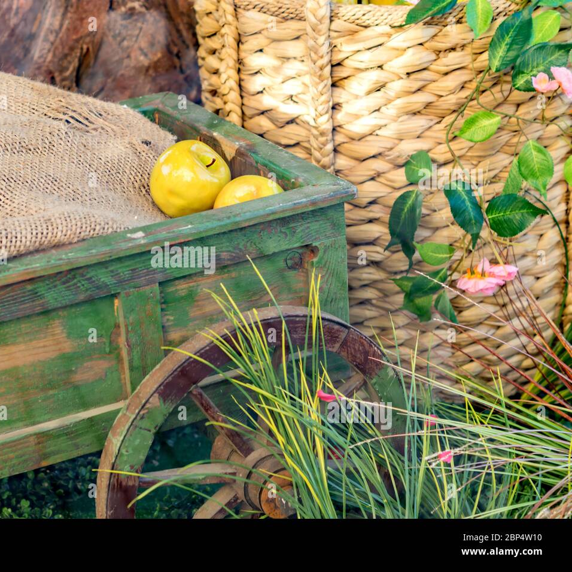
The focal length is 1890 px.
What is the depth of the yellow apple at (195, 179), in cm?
184.6
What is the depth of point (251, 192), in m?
1.81
